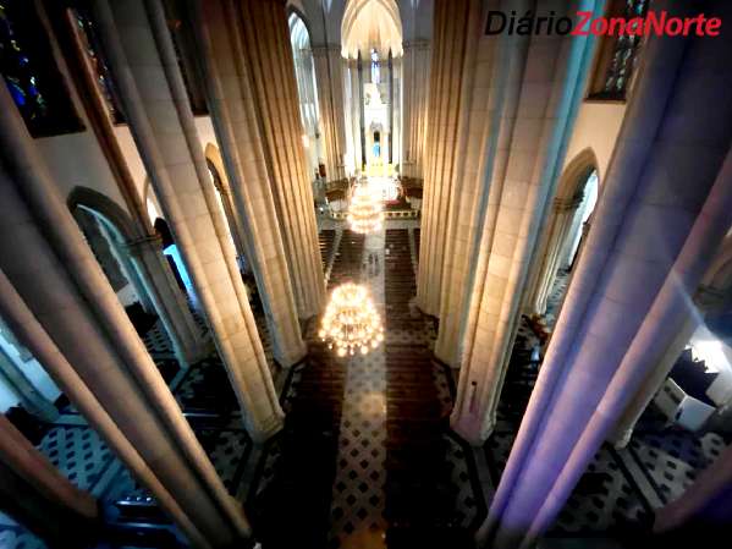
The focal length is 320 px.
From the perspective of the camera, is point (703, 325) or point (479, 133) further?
point (703, 325)

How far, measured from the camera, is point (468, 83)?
635 cm

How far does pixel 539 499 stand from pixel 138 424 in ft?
16.7

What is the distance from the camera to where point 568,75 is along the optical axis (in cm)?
372

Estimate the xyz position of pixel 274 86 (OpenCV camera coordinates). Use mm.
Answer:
(-2275, -4681, 7869)

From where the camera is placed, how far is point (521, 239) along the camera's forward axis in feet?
15.2

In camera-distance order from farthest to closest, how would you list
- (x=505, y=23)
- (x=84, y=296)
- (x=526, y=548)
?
1. (x=526, y=548)
2. (x=505, y=23)
3. (x=84, y=296)

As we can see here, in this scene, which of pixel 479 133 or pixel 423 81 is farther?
pixel 423 81

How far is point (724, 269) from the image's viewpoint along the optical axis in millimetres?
5761

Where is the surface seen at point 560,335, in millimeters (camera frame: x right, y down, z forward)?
(1940, 610, 3150)

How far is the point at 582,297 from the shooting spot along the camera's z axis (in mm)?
2911

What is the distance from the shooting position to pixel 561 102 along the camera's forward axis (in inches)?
152

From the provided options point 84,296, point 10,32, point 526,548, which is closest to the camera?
point 84,296

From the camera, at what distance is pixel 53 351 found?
289 centimetres

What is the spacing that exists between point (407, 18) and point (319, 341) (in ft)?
69.7

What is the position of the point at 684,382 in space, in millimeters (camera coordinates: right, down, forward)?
(7897, 2661, 7805)

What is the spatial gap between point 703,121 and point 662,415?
8.45 metres

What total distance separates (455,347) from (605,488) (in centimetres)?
406

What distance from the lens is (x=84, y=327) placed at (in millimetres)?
3032

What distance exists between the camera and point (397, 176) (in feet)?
93.3

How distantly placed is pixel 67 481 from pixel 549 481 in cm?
825

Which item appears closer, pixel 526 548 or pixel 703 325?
pixel 526 548

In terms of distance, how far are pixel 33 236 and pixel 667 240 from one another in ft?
16.8
